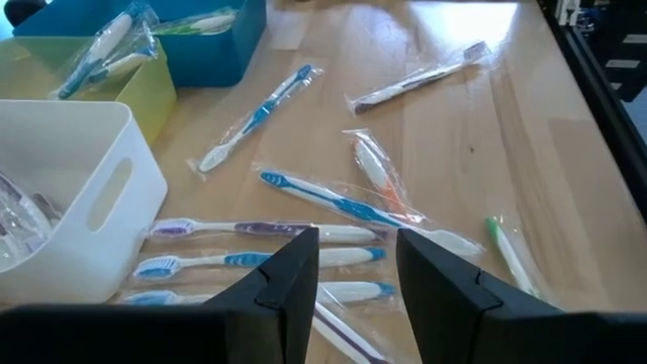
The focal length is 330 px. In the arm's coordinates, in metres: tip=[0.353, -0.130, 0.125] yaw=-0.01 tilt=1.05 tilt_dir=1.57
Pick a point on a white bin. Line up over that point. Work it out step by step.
White bin: pixel (75, 152)
Where the gripper would land: (346, 341)
Error right in the picture ≈ -0.234 m
Error up in the picture ≈ 0.151 m
Picture right, in the arm's axes = (cos(yaw), sin(yaw)) = (cos(-0.01), sin(-0.01)) = (1.000, -0.010)
Picture up, in the arm's axes = (-sin(yaw), cos(yaw)) = (0.010, 1.000)
Move = error right × picture right + error up × picture up = -0.234 × (1.000, -0.010) + 0.151 × (0.010, 1.000) = (-0.232, 0.153) m
New position = tip + move = (0.353, -0.130) + (-0.232, 0.153) = (0.121, 0.023) m
Length of the move = √((-0.232)² + 0.153²) = 0.278 m
Already lined up (within 0.02 m)? 0.278 ≥ 0.02, so no
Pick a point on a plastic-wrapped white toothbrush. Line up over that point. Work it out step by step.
Plastic-wrapped white toothbrush: pixel (174, 228)
Where the gripper would land: (346, 341)
Error right in the picture ≈ -0.134 m
Error up in the picture ≈ 0.086 m
Picture right, in the arm's axes = (cos(yaw), sin(yaw)) = (cos(-0.01), sin(-0.01)) = (1.000, -0.010)
Picture up, in the arm's axes = (-sin(yaw), cos(yaw)) = (0.010, 1.000)
Move = error right × picture right + error up × picture up = -0.134 × (1.000, -0.010) + 0.086 × (0.010, 1.000) = (-0.133, 0.087) m
New position = tip + move = (0.353, -0.130) + (-0.133, 0.087) = (0.220, -0.043) m
Length of the move = √((-0.133)² + 0.087²) = 0.159 m
Already lined up (within 0.02 m)? 0.159 ≥ 0.02, so no
